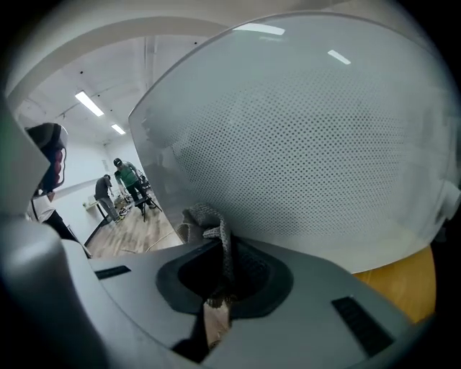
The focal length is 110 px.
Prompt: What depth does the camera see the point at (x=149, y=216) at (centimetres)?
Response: 217.5 centimetres

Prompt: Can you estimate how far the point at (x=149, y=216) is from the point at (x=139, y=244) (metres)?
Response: 0.989 metres

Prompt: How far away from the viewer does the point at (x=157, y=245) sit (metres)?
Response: 1.279 metres

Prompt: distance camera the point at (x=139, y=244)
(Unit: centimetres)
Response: 132.2 centimetres

